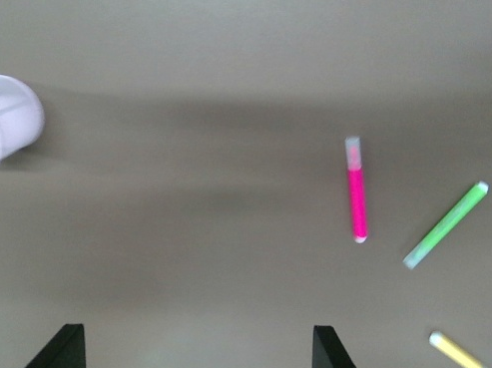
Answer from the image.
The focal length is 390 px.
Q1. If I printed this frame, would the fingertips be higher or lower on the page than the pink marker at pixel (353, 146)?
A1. Lower

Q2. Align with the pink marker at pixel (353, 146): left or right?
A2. Right

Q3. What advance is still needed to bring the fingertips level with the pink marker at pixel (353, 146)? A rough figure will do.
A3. 28 cm

